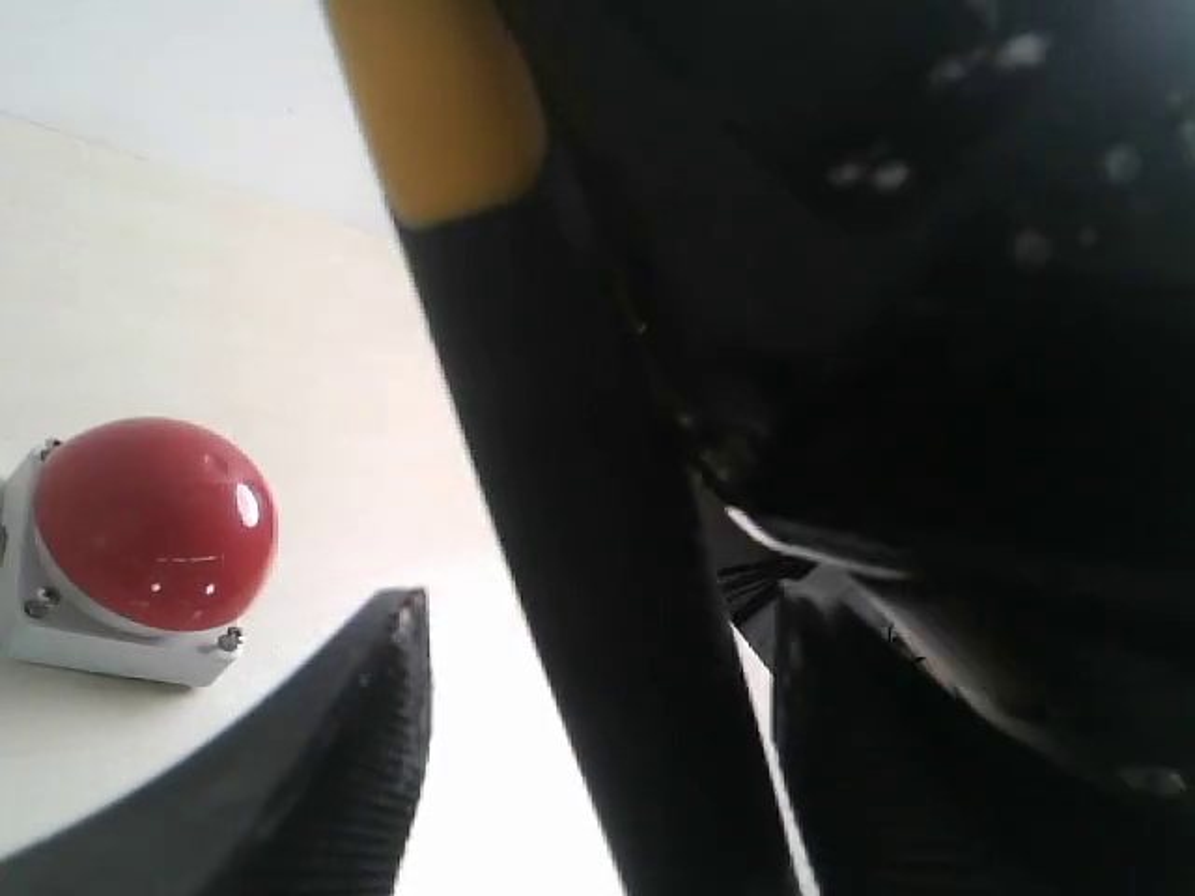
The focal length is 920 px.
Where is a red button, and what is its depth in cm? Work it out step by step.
Location: (152, 508)
Opposite edges: (123, 615), (187, 424)
Apparent span = sqrt((187 - 123)^2 + (615 - 424)^2) = 201 px
Actual span ≈ 7.3 cm
Distance from the camera = focal length * actual span / apparent span = 920 * 7.3 / 201 = 33.4 cm
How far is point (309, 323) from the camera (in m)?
0.674
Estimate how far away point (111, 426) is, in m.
0.347
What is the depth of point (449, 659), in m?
0.512
